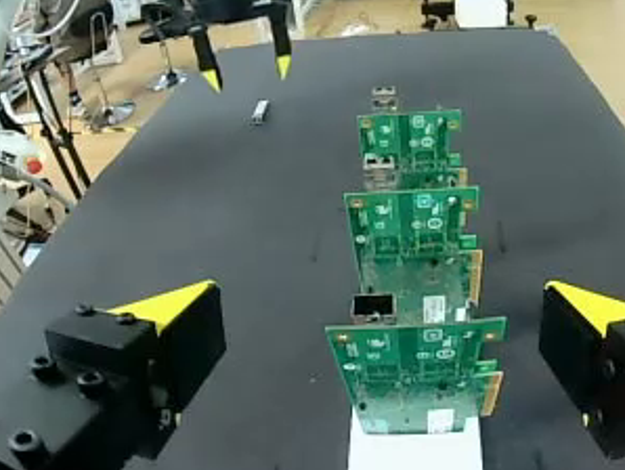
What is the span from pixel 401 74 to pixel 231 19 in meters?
0.29

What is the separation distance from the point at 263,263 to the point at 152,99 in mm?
2697

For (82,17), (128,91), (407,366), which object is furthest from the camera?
(128,91)

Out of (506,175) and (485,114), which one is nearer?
(506,175)

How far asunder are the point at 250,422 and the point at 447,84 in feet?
1.65

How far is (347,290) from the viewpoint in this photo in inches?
14.10

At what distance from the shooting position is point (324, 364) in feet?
1.03

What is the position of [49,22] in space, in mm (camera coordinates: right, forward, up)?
(-1683, 2134, 1141)

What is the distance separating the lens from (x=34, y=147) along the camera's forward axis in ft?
2.20

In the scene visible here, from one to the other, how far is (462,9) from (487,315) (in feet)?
6.74

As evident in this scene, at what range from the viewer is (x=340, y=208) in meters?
0.43

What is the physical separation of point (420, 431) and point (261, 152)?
38.8 cm

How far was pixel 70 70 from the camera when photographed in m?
2.58

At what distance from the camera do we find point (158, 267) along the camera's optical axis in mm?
417

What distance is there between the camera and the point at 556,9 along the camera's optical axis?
2664 mm

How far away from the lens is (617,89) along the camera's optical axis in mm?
1753

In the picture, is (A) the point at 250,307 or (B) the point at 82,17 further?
(B) the point at 82,17

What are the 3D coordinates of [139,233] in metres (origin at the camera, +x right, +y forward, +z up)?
(-0.188, 0.458, -0.007)

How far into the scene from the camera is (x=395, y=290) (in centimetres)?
25.9

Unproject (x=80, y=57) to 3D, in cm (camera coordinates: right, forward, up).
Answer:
(-143.9, 224.5, 94.5)

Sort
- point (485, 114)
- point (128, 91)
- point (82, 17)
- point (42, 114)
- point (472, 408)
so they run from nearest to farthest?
point (472, 408), point (485, 114), point (42, 114), point (82, 17), point (128, 91)

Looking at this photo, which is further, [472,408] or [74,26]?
[74,26]

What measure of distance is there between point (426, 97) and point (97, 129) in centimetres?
255.7
